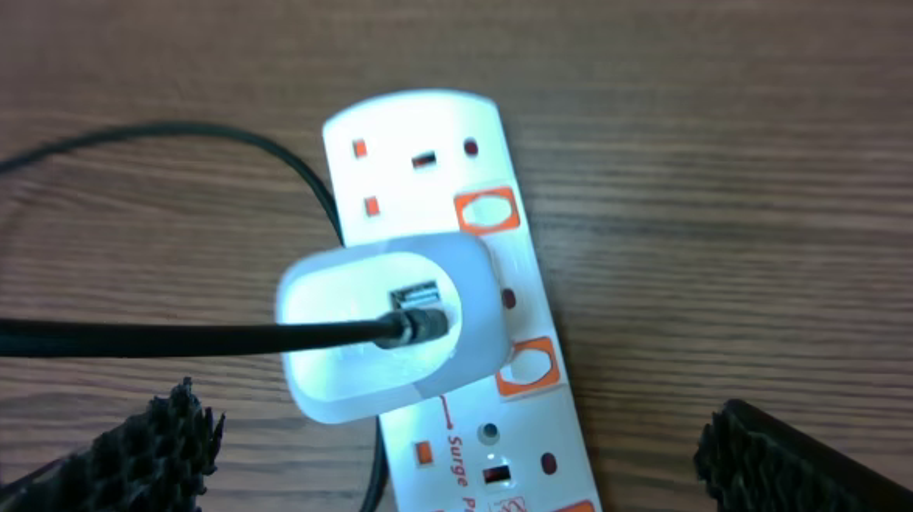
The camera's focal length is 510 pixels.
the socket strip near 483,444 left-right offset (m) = right 0.004
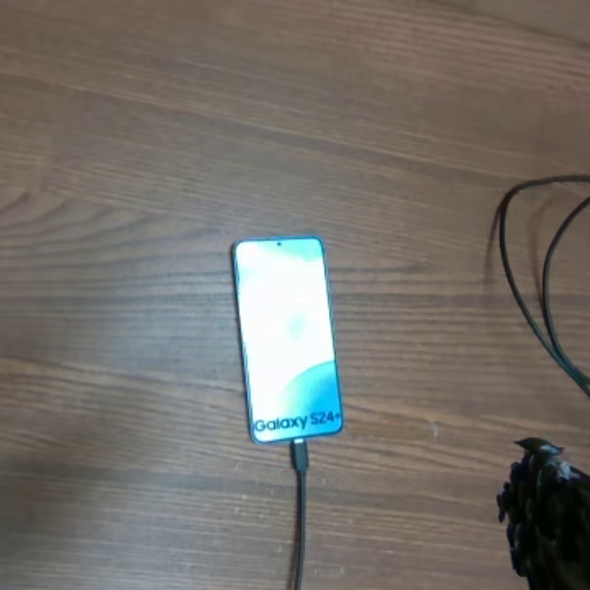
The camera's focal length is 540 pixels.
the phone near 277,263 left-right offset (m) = right 0.046
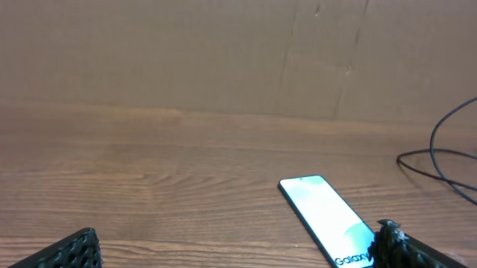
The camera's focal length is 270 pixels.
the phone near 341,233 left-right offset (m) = right 0.134
